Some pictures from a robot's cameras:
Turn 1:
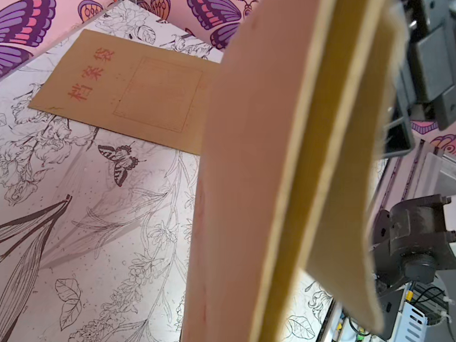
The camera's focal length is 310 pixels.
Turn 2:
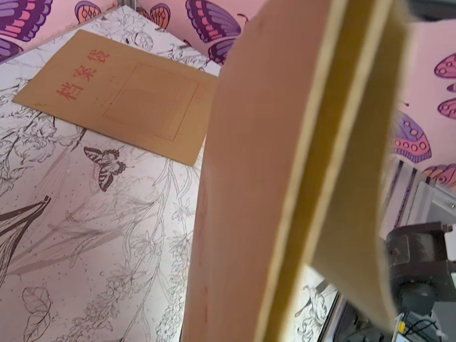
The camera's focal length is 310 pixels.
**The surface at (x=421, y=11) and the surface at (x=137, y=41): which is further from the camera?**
the surface at (x=137, y=41)

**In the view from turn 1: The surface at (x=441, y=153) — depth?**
~66.2 cm

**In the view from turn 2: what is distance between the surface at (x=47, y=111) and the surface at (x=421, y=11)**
~56.2 cm

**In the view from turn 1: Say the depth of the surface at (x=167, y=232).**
~48.7 cm

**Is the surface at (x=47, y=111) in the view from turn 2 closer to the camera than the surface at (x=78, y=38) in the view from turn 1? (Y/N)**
Y

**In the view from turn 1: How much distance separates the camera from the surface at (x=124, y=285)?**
~43.2 cm

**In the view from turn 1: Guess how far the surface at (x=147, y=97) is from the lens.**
~62.5 cm

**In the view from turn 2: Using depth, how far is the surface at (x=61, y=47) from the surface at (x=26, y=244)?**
~40.8 cm

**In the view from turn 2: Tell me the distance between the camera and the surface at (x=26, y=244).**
~40.7 cm

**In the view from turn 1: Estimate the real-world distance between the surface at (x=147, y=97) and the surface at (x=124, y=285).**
~34.9 cm

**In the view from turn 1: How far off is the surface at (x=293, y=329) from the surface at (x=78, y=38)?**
~68.6 cm

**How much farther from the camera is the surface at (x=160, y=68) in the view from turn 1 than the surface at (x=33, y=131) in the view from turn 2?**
16.6 cm

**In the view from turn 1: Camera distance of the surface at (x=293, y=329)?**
~44.2 cm

